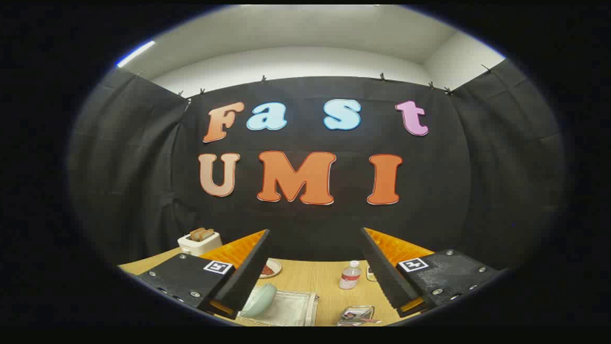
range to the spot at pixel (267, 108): 0.86 m
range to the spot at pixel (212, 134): 0.89 m
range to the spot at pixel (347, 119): 0.79 m
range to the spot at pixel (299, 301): 0.41 m
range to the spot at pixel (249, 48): 1.57 m
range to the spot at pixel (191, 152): 0.92 m
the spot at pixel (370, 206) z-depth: 0.73 m
